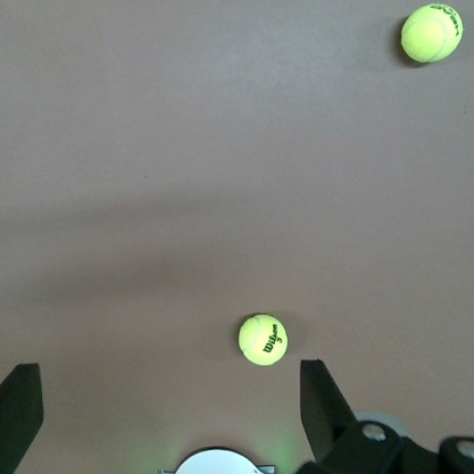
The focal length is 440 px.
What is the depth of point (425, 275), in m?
0.63
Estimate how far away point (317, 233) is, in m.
0.62
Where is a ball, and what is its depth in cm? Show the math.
Pixel: (263, 339)
Endpoints: (263, 314), (263, 365)
Size in the image = 365 - 314 = 51 px
Real size ≈ 6.9 cm
Distance from the camera = focal length × real size / size in the image = 440 × 6.9 / 51 = 59.5 cm
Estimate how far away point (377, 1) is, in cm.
55.9
